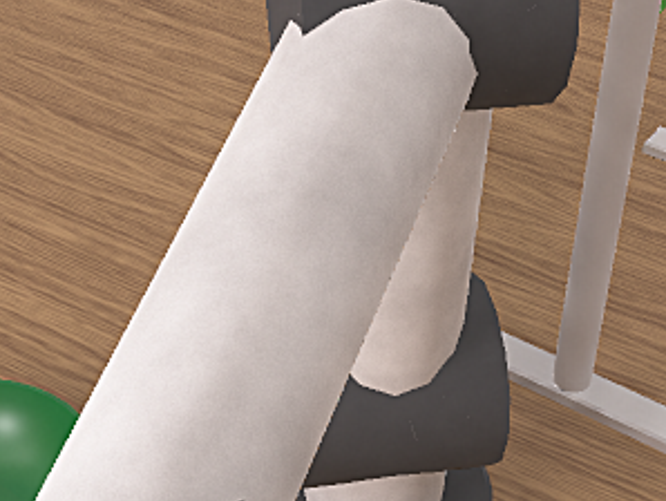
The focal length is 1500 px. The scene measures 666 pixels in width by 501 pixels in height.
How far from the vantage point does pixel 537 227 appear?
3.645 ft

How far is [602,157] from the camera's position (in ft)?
2.77

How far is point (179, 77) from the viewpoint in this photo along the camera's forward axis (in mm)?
1258

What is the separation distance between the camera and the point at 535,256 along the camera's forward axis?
42.68 inches

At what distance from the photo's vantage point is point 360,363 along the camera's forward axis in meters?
0.74

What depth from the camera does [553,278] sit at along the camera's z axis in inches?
41.93
